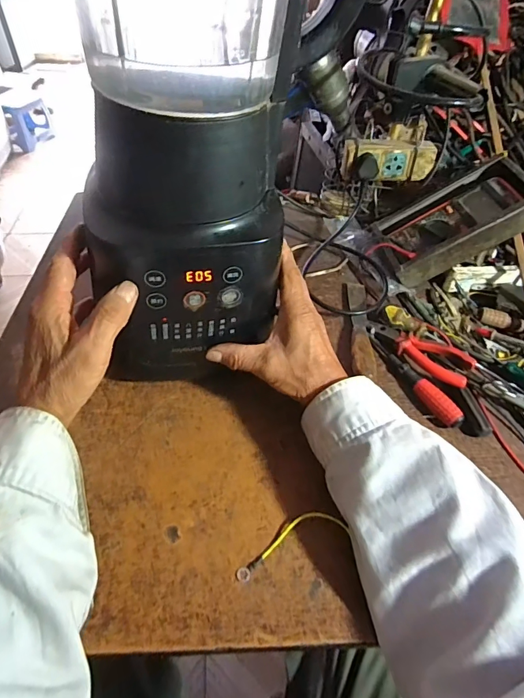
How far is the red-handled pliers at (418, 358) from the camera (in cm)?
49.7
